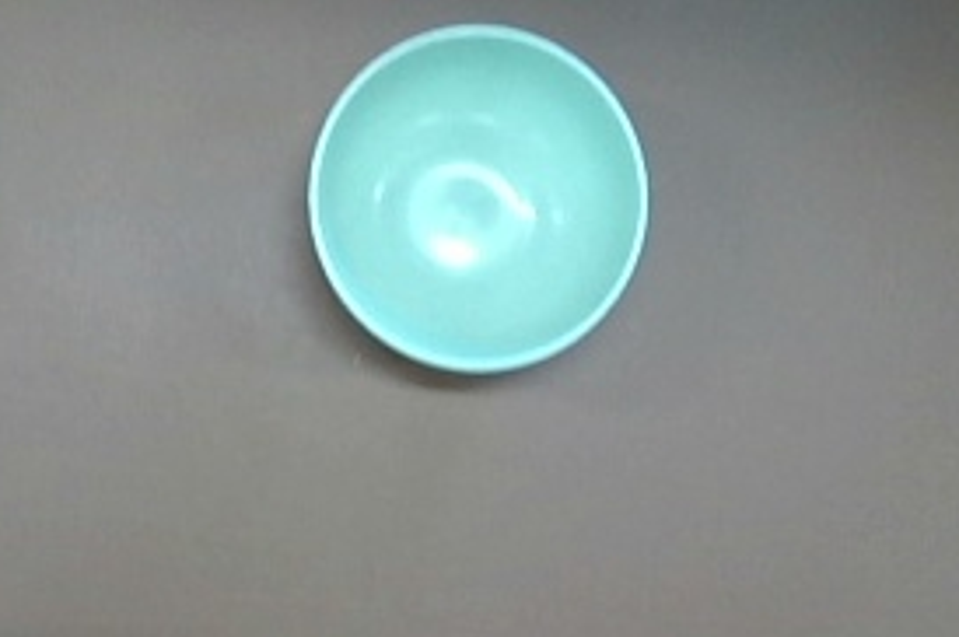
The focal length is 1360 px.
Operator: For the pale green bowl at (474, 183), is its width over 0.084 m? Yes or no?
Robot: Yes
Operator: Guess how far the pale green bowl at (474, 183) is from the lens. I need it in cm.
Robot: Roughly 57.2 cm from the viewpoint.
